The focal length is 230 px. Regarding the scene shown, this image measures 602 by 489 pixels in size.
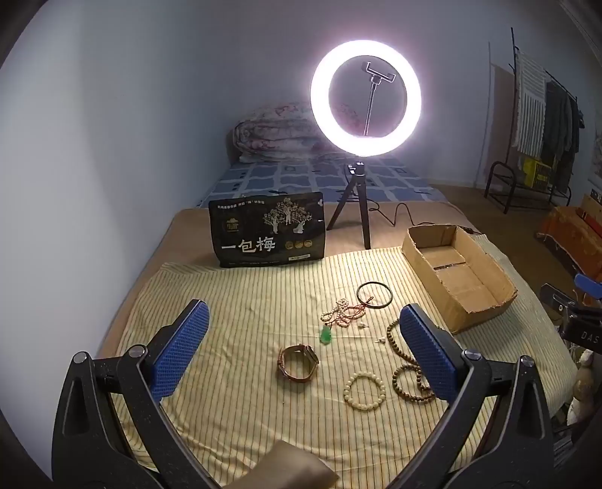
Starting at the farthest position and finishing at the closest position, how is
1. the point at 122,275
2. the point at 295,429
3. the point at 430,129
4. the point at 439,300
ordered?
the point at 430,129, the point at 122,275, the point at 439,300, the point at 295,429

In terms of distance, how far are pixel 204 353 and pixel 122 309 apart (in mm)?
225

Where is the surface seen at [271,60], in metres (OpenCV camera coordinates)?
(-0.198, -1.170, 1.192)

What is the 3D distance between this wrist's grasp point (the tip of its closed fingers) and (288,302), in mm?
286

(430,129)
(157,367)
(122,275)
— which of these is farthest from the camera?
(430,129)

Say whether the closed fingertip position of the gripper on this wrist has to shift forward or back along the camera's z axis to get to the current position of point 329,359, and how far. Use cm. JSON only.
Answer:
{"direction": "forward", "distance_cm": 17.7}

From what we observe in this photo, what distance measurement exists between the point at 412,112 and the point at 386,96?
4.347 ft

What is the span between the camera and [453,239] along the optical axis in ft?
1.650

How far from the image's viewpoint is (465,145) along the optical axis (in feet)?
5.202

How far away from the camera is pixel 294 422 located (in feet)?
0.747

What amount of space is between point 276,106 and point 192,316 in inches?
49.59

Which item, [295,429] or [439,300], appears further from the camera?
[439,300]

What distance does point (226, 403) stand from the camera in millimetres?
245

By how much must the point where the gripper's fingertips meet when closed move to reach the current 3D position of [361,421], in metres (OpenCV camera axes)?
(0.078, 0.202, 0.091)

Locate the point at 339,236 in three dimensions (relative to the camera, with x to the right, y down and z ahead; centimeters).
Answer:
(9.7, -0.4, 58.4)

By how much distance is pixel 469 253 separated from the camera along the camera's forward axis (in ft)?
1.459

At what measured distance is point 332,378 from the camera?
28.0 centimetres

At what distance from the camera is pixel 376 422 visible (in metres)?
0.217

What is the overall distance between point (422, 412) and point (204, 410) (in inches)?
11.72

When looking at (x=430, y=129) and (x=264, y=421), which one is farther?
(x=430, y=129)

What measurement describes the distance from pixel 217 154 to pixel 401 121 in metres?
0.874

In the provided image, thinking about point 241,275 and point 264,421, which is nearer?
point 264,421

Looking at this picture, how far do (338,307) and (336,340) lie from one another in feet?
0.211

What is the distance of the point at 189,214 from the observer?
67.5 centimetres

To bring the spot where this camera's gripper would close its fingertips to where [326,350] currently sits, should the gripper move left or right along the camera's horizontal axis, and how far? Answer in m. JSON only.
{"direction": "right", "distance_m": 0.039}

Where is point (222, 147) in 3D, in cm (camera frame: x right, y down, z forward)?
(-40.7, -46.5, 108.4)

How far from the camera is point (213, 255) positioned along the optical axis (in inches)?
20.26
